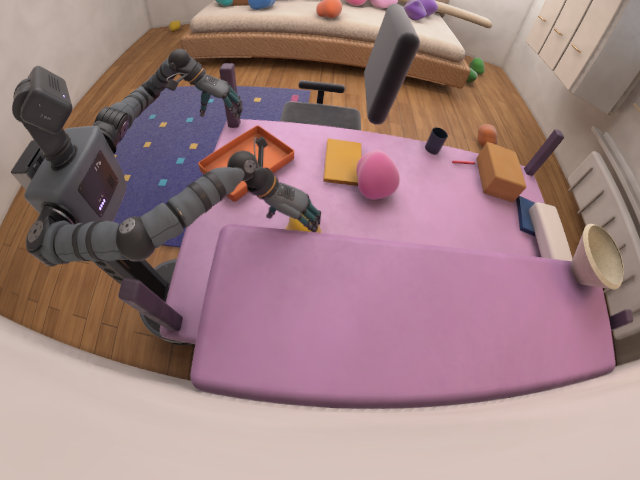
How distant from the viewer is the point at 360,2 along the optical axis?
253.1 centimetres

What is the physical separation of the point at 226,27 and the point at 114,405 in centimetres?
322.6

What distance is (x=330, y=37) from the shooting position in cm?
248.1

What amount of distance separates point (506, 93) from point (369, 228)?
3.767 metres

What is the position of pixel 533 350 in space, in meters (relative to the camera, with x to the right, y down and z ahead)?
(0.544, 0.282, 0.602)

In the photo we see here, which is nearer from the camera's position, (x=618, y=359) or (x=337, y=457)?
(x=337, y=457)

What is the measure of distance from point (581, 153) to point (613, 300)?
5.440ft

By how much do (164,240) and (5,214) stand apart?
114.47 inches

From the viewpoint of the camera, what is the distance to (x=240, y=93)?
252.8cm

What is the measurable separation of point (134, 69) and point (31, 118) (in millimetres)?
3514

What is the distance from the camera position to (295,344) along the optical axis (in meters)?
0.581

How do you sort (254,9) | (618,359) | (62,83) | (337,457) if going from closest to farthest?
(337,457), (62,83), (618,359), (254,9)

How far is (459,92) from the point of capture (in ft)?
9.800

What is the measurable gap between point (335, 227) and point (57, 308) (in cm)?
193.0

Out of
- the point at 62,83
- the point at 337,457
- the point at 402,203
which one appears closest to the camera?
the point at 337,457

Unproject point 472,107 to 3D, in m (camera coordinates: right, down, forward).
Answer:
(1.703, -1.479, 2.863)

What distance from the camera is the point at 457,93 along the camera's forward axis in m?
2.966

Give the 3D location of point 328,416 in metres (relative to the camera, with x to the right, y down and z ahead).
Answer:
(0.011, 0.223, 0.339)

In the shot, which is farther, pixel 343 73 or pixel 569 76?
pixel 343 73

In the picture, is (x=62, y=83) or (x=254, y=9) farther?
(x=254, y=9)

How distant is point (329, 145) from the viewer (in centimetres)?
115.6

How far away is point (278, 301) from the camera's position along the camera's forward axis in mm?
621

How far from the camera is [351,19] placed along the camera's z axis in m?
2.375
